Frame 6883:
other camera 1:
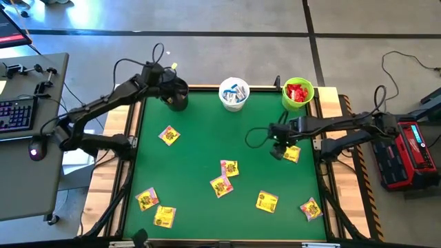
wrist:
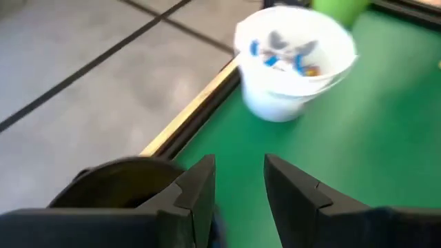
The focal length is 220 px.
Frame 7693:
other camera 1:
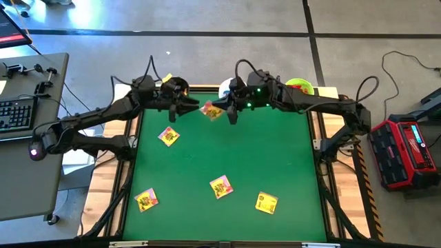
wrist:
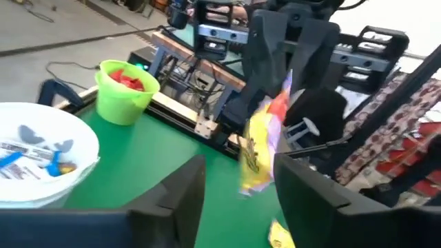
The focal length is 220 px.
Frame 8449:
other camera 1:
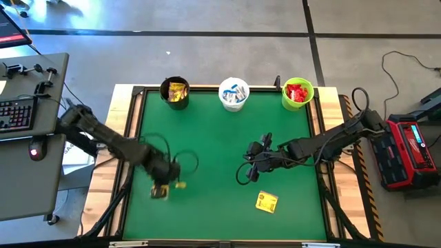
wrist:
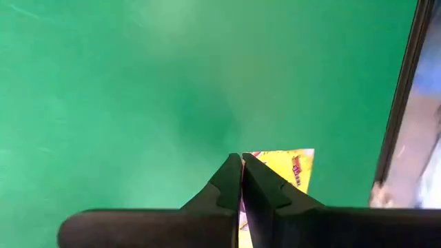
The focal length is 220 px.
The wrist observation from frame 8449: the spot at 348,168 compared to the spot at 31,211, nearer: The spot at 31,211.
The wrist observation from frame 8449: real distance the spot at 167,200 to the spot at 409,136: 27.9cm.
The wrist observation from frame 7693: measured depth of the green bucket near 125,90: 50.6cm.
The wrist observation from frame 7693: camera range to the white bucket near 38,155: 33.4cm.
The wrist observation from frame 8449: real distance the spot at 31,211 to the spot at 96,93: 11.4cm.
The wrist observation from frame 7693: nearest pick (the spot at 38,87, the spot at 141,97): The spot at 141,97.
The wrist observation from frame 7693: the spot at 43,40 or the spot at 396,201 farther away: The spot at 43,40.
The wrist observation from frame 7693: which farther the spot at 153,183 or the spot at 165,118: The spot at 165,118.
